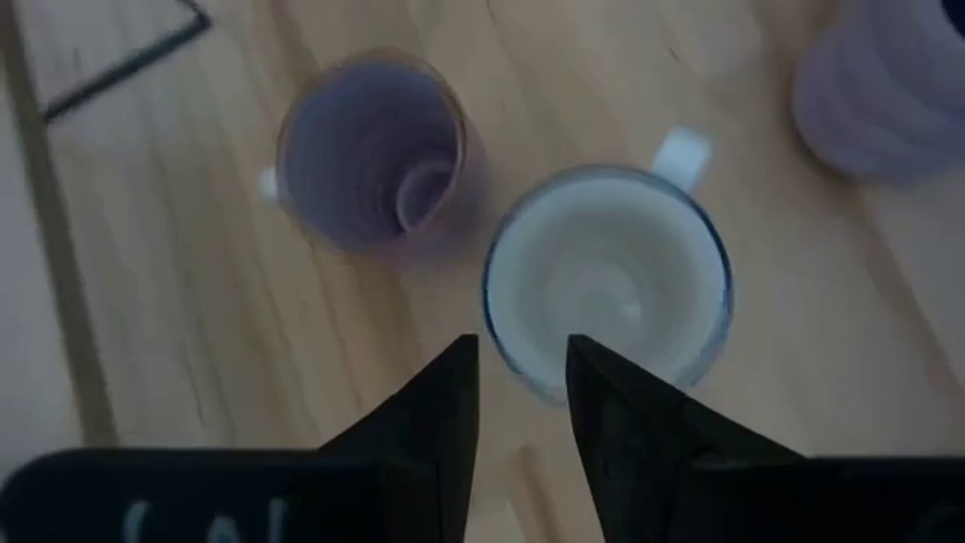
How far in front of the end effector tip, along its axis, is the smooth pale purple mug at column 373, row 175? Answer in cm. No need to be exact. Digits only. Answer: 17
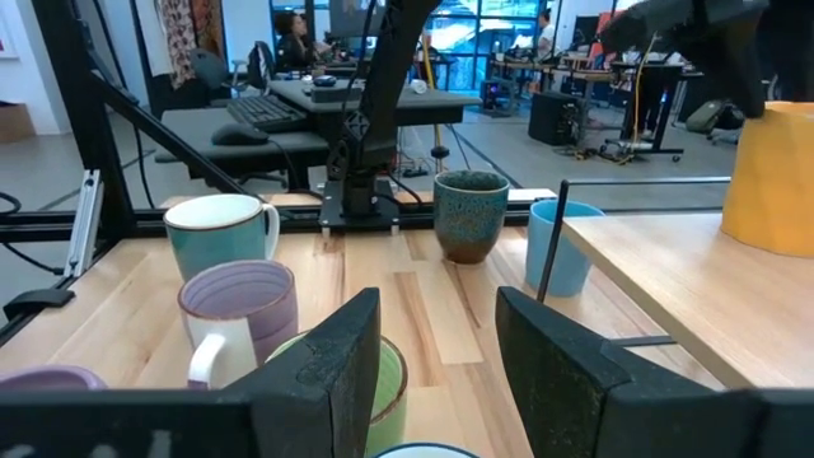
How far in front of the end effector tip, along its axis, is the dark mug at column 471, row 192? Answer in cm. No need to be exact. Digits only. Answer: 40
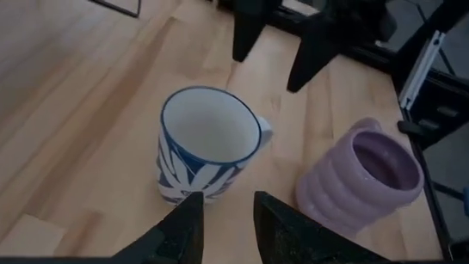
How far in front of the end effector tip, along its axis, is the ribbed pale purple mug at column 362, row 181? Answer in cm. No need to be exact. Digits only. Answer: 13
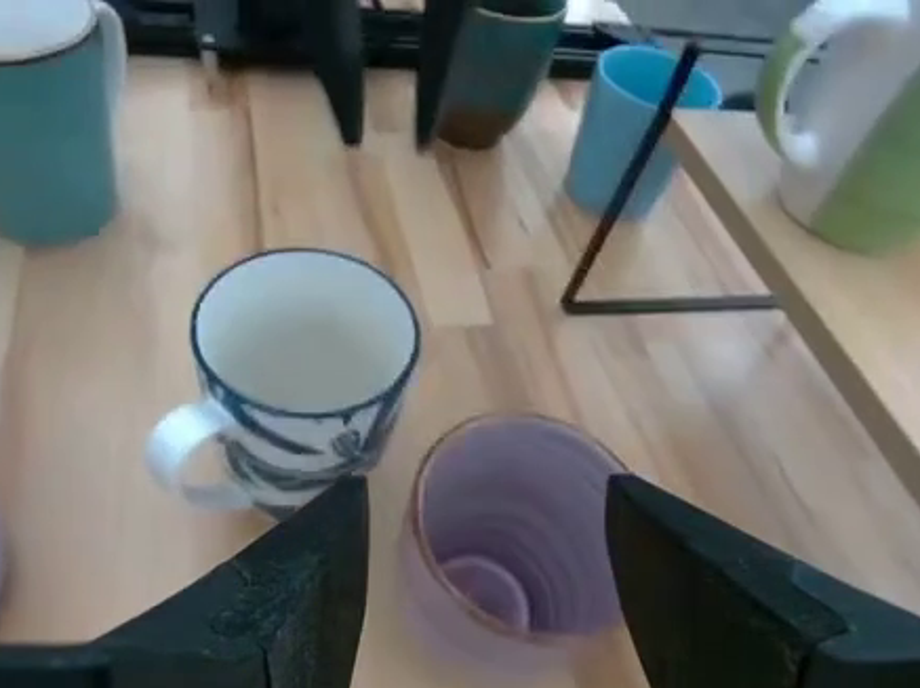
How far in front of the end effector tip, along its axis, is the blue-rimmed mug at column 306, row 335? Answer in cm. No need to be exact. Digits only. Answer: 19
